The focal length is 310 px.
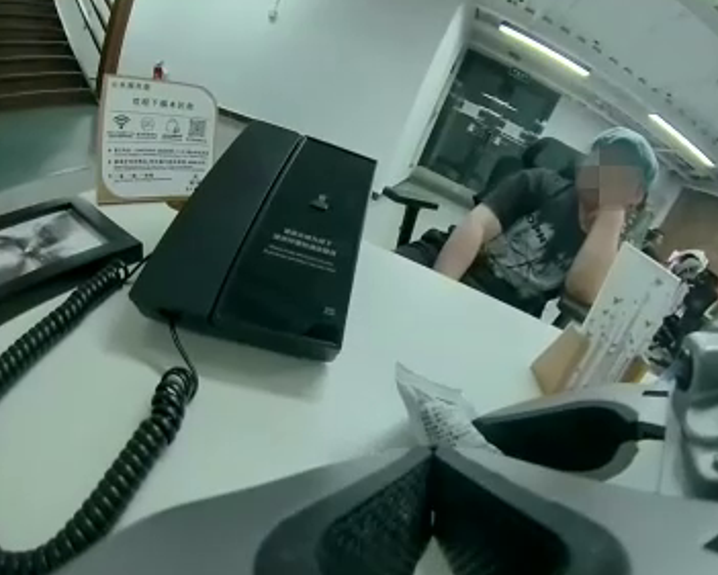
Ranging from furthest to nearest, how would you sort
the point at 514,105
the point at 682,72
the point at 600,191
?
the point at 514,105 > the point at 682,72 > the point at 600,191

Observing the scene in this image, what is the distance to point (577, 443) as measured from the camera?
117 millimetres

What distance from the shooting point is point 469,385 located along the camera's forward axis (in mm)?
210

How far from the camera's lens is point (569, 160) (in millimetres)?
935

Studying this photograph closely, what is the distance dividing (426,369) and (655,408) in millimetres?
146

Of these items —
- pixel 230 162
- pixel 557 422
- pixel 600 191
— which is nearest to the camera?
pixel 557 422

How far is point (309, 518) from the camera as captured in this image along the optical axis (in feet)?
0.220

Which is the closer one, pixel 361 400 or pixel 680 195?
pixel 361 400

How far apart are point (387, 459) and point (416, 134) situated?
4.534 meters

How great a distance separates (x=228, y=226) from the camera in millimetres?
195

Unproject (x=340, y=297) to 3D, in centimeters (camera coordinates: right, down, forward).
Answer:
(-1.1, 0.6, 18.9)

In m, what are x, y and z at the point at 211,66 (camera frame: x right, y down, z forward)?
(-1.939, -2.703, 3.372)

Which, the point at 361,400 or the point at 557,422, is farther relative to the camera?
the point at 361,400

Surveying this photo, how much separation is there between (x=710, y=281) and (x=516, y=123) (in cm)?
359.0

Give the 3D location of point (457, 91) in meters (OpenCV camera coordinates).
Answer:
(1.406, -3.126, 4.232)

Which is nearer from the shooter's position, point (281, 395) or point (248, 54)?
point (281, 395)

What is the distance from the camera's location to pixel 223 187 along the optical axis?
0.210 m

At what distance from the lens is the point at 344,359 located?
197 mm

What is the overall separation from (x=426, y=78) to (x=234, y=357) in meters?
3.629

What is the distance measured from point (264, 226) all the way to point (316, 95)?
3.712m

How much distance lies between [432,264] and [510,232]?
0.242m

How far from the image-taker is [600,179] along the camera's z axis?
2.054 ft

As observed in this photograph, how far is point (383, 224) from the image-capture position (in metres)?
2.965
